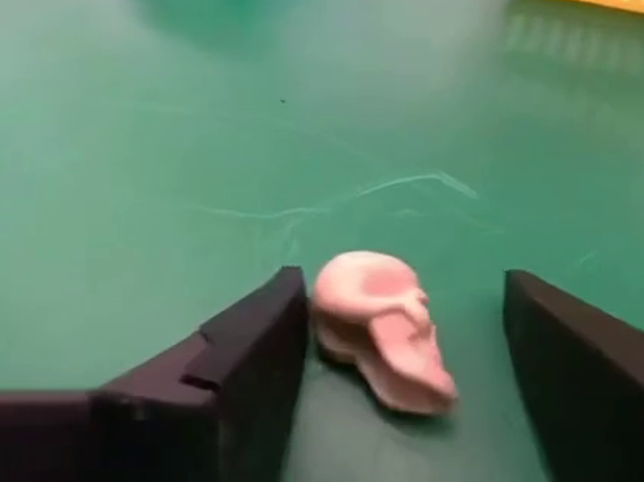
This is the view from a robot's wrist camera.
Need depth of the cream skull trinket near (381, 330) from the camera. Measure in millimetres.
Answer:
The camera is 89 millimetres from the cream skull trinket near (381, 330).
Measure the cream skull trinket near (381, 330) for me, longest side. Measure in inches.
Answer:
Probably 1.2 inches.
